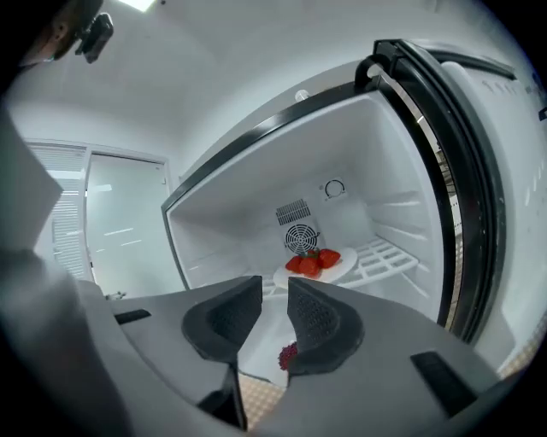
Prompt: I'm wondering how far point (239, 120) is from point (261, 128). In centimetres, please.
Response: 123.5

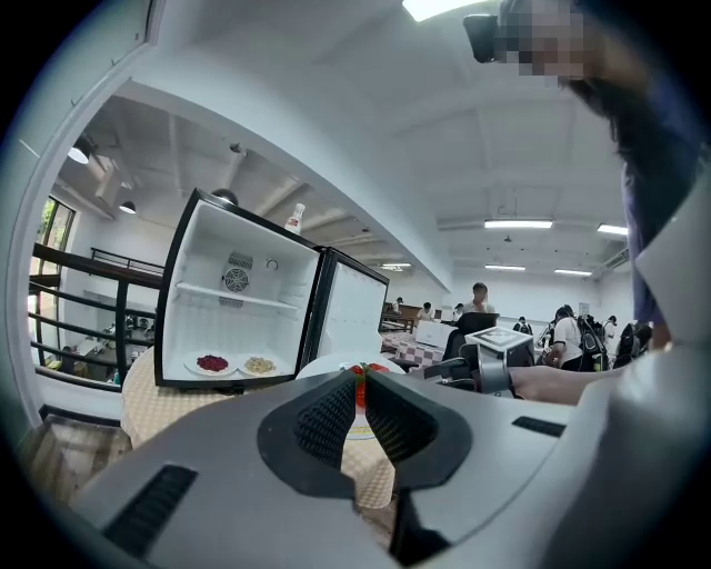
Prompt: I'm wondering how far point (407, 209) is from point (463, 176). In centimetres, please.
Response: 122.6

